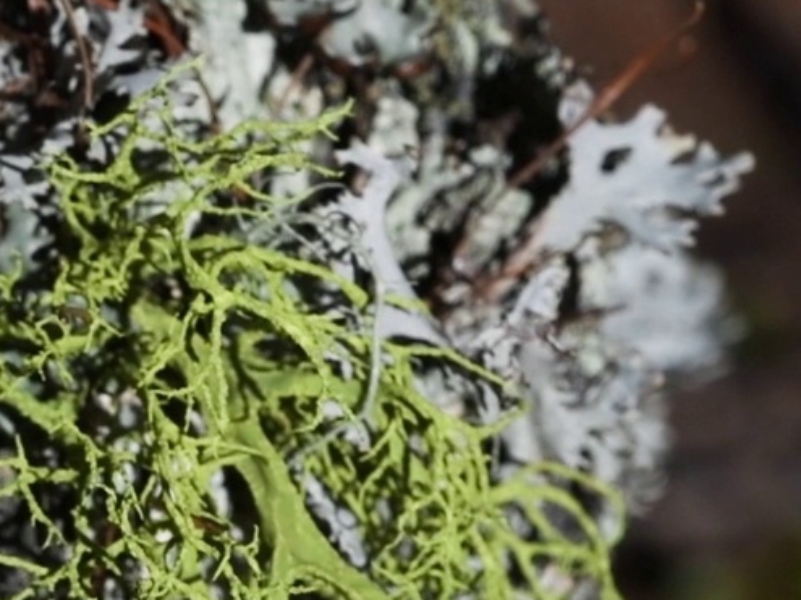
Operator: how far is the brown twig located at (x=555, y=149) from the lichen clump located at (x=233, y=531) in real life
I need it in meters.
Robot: 0.049 m.
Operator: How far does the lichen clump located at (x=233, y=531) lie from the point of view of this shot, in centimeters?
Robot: 19.8 cm.
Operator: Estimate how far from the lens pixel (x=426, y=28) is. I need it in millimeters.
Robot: 223 mm.
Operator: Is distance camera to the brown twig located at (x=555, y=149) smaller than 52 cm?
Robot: Yes.
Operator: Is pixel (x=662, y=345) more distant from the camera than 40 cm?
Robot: No.
